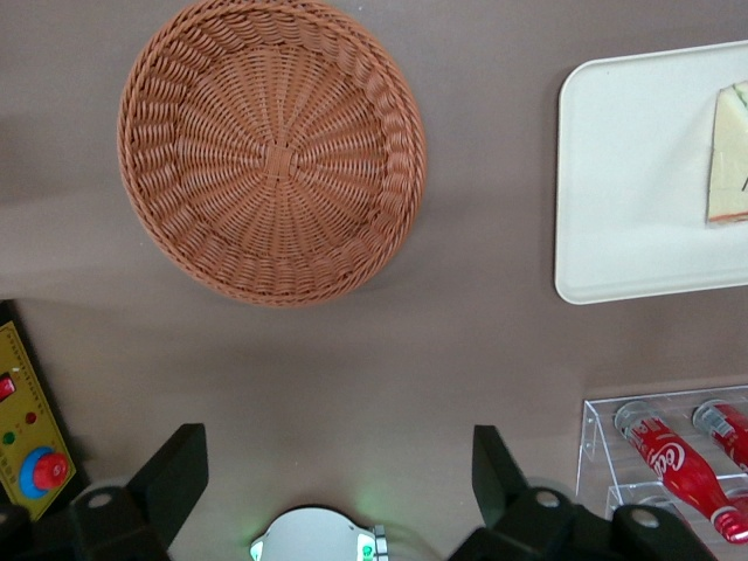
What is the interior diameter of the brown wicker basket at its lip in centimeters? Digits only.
27.4
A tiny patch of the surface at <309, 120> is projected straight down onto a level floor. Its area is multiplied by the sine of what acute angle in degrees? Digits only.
89
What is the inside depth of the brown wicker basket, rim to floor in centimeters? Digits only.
4.6
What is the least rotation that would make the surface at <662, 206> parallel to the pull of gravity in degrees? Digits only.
90
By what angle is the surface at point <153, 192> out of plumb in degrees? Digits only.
33
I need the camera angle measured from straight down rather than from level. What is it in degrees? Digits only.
21
